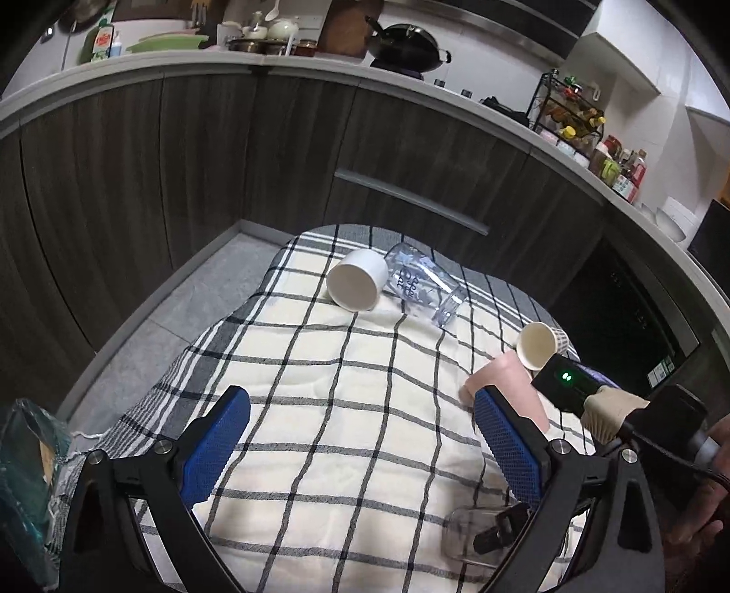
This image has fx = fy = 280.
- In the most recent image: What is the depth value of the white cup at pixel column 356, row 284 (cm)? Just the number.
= 33.9
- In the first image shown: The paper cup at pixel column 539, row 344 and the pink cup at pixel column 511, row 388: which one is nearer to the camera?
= pink cup
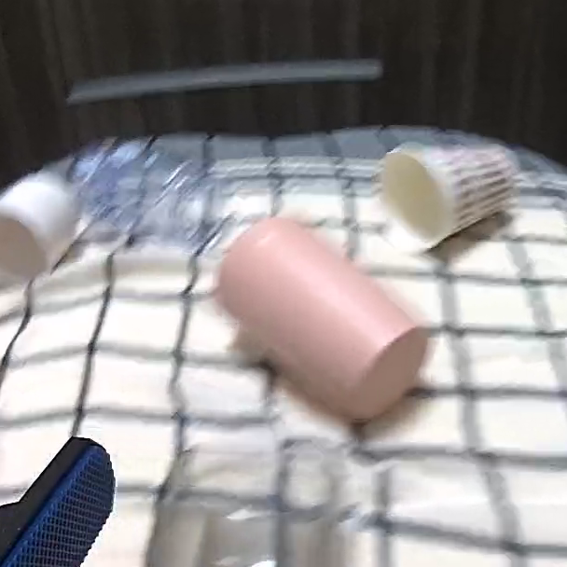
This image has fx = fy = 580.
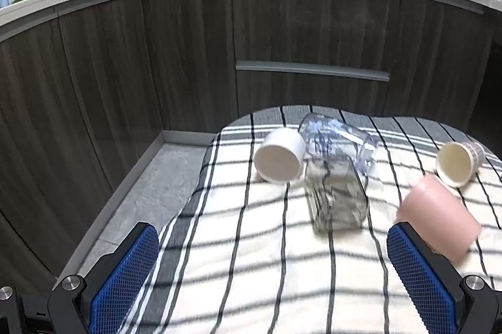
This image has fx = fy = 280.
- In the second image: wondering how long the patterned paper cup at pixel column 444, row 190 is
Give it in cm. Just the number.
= 10.3
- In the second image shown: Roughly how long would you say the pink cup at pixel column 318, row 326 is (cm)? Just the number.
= 12.2
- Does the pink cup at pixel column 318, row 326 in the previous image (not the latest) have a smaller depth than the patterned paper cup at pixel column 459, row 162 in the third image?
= Yep.
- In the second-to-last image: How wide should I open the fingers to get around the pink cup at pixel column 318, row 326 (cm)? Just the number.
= 6.9
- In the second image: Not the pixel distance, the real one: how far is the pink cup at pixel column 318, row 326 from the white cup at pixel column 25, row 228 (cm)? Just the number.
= 23.0
